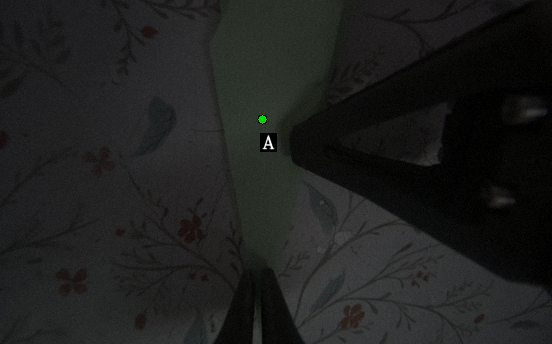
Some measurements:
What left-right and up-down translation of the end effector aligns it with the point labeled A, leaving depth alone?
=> Needs 0.002 meters right and 0.066 meters up to point at the point labeled A.
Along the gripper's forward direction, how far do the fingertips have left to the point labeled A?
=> 0.033 meters or so.
